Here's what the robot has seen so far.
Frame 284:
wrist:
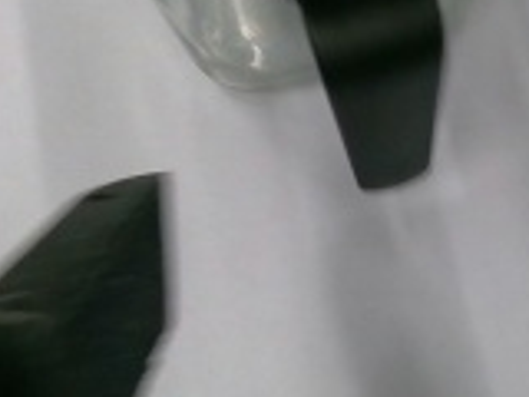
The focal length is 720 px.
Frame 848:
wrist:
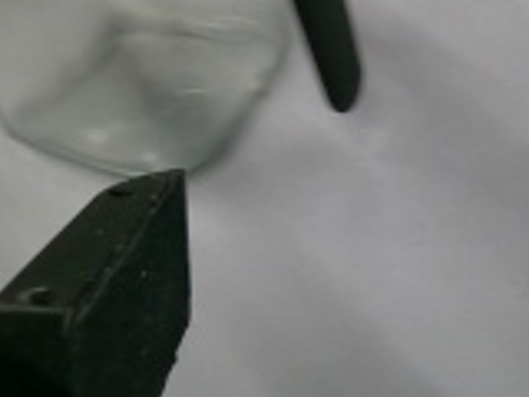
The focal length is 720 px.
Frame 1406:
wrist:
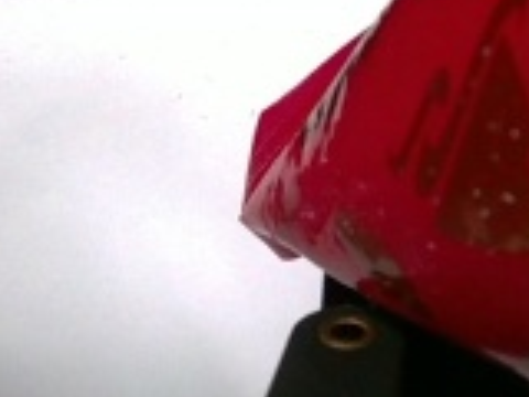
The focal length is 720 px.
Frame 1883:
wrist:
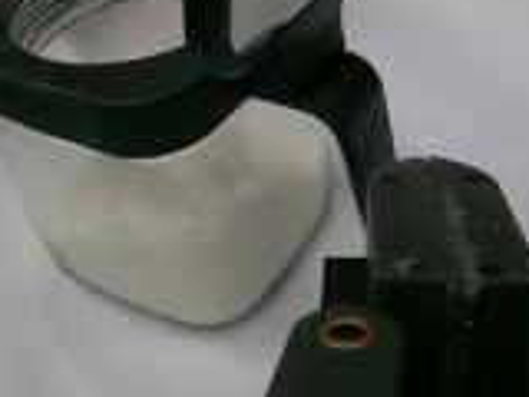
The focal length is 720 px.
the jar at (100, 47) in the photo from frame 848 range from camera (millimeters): 237
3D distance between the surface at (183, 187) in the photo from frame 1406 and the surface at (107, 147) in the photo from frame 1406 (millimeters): 38
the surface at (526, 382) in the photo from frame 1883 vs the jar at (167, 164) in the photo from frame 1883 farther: jar at (167, 164) in the photo from frame 1883
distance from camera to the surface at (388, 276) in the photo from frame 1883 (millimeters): 77
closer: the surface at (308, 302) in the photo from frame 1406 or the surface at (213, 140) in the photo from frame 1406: surface at (308, 302) in the photo from frame 1406
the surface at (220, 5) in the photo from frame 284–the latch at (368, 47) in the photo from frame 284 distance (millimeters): 94
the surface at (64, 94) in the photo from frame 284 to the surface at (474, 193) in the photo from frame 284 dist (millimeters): 102
